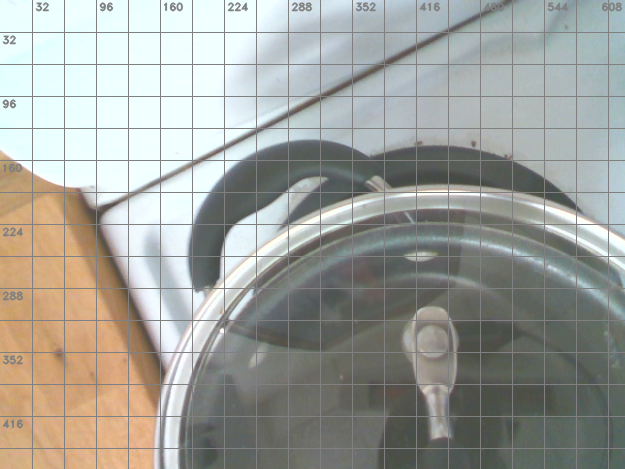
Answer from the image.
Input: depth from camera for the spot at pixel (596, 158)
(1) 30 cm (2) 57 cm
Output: (1)
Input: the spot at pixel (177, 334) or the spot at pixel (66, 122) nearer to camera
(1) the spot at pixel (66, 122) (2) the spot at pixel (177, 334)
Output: (1)
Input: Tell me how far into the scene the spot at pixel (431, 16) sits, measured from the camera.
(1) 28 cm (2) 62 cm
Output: (1)
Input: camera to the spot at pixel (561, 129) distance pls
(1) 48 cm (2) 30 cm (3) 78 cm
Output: (2)
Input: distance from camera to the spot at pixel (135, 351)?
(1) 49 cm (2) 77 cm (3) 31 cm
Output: (3)
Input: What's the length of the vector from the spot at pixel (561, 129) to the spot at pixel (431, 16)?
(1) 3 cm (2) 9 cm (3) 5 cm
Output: (2)
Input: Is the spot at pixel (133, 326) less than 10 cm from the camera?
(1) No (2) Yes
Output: (1)
